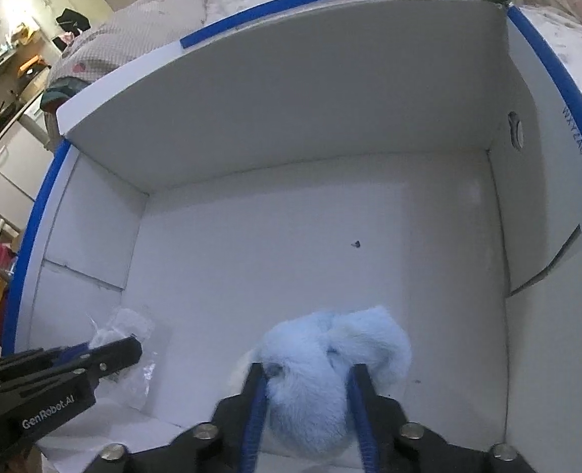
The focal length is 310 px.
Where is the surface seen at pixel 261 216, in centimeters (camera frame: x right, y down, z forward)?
(-2.3, -1.6, 24.0)

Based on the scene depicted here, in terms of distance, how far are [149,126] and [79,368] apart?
0.585 ft

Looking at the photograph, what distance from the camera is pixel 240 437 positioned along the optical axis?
0.228 ft

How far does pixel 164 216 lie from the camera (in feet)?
0.952

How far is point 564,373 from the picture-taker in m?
0.072

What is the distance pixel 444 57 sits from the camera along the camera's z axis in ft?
0.442

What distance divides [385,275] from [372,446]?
0.127 m

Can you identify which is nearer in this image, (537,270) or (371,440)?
(371,440)

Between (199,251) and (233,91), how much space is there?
0.429 feet

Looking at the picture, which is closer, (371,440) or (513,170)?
(371,440)

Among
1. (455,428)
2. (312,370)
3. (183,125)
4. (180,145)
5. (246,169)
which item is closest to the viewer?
(312,370)

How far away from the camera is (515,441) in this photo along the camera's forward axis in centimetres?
10.2

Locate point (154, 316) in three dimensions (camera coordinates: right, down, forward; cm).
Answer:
(-12.0, 6.5, 24.5)

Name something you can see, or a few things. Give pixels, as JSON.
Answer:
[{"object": "plastic bag", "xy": [126, 329]}]

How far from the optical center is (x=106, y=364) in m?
0.152

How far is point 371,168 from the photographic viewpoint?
219 mm

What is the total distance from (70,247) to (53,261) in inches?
0.87

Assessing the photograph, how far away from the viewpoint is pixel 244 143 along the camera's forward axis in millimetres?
234
